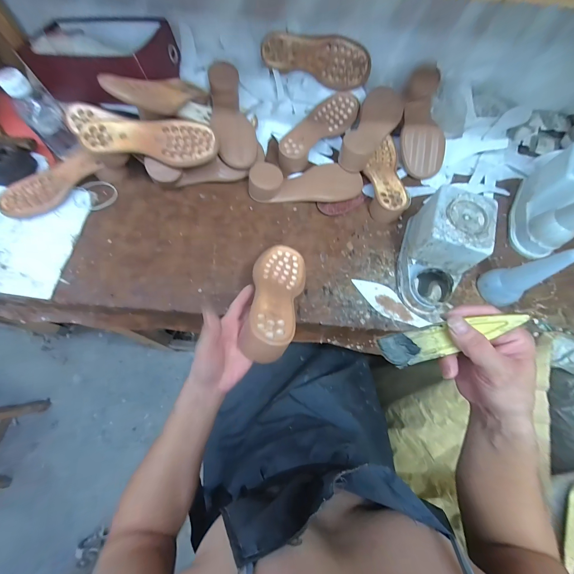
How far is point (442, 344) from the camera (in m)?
0.25
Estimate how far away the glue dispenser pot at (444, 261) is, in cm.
46.7
